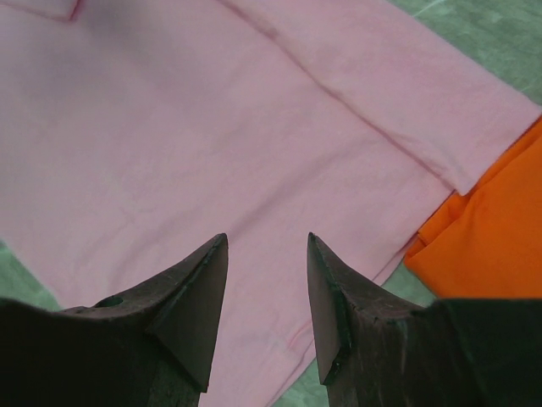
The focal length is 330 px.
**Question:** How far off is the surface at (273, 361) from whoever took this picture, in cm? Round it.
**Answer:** 27 cm

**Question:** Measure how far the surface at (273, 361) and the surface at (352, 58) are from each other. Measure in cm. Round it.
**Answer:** 26 cm

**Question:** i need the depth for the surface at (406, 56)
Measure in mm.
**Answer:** 267 mm

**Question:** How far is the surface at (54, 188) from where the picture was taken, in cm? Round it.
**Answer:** 32 cm

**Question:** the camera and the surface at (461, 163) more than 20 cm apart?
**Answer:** yes

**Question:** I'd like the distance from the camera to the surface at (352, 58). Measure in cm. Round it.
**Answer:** 27 cm

